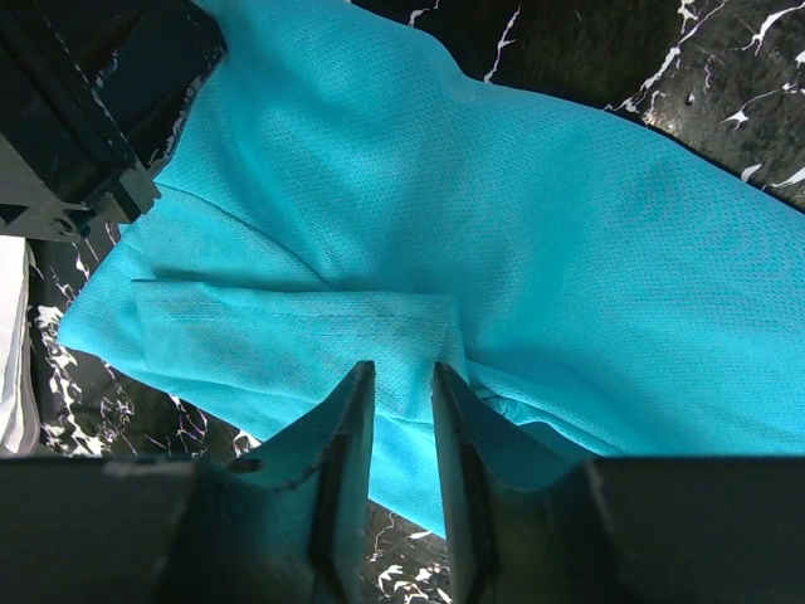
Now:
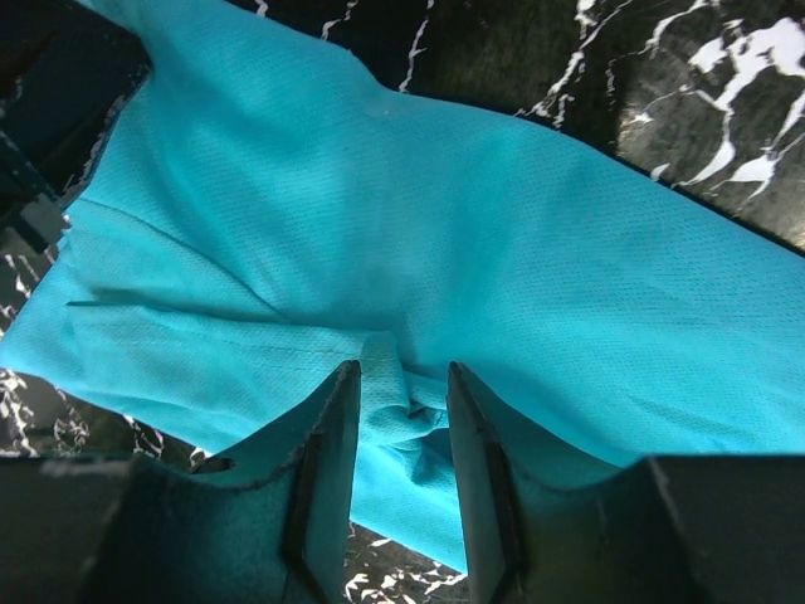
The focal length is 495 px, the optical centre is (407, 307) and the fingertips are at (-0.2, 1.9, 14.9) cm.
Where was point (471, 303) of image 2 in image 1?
[539, 296]
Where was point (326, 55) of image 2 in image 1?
[412, 42]
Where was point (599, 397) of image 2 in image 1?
[660, 398]
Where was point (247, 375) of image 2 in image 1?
[305, 348]
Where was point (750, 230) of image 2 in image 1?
out of view
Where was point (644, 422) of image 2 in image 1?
[705, 425]
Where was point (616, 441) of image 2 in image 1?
[675, 442]
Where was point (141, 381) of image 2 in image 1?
[197, 360]
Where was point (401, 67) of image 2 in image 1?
[488, 57]
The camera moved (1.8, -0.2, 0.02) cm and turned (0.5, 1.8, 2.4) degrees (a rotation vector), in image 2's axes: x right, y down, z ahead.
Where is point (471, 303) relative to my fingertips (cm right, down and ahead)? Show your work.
In image 1: (539, 296)
Lens distortion: small
With the camera's turn undone = (539, 296) rotated by (-0.5, -1.8, -2.4) degrees = (522, 295)
Disparity in x = 522 - 471 = 51 px
Pixels from centre = 522 - 407 = 115 px
Depth = (focal length * move right - pixels from centre * move ahead) / disparity = (495 * 1.8 - 115 * 0.02) / 51 = (891 - 2.3) / 51 = 888.7 / 51 = 17.4 cm
Right of the camera = (x - centre x) * depth / focal length = (471 - 407) * 17.4 / 495 = 2.2 cm
Down from the camera = (y - centre y) * depth / focal length = (303 - 307) * 17.4 / 495 = -0.1 cm
Offset = (right, down, depth) - fingertips = (2.2, -0.1, 17.4) - (-0.2, 1.9, 14.9) = (2.4, -2.0, 2.5) cm
If I closed now, would that point be between the fingertips? no
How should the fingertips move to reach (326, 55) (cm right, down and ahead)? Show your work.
In image 1: (412, 42)
Lens distortion: small
With the camera's turn undone = (412, 42) rotated by (-0.5, -1.8, -2.4) degrees = (385, 48)
Disparity in x = 385 - 326 = 59 px
Pixels from centre = 385 - 407 = -22 px
Depth = (focal length * move right - pixels from centre * move ahead) / disparity = (495 * 1.8 - (-22) * 0.02) / 59 = (891 - (-0.44)) / 59 = 891.44 / 59 = 15.1 cm
Right of the camera = (x - centre x) * depth / focal length = (326 - 407) * 15.1 / 495 = -2.5 cm
Down from the camera = (y - centre y) * depth / focal length = (55 - 307) * 15.1 / 495 = -7.7 cm
Offset = (right, down, depth) - fingertips = (-2.5, -7.7, 15.1) - (-0.2, 1.9, 14.9) = (-2.3, -9.6, 0.2) cm
If I closed now, would that point be between the fingertips? no
